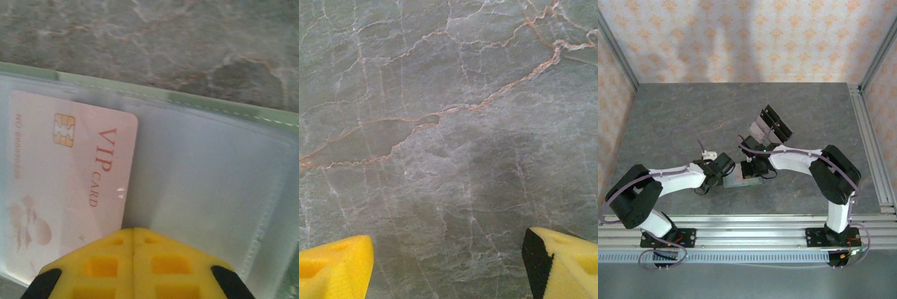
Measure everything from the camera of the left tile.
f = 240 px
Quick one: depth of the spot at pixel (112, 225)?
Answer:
9.9 centimetres
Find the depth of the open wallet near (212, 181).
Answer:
8.8 centimetres
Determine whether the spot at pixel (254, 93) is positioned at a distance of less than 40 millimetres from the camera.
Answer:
no
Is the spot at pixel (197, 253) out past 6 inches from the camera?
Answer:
no
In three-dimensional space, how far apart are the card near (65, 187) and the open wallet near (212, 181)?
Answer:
5.9 centimetres
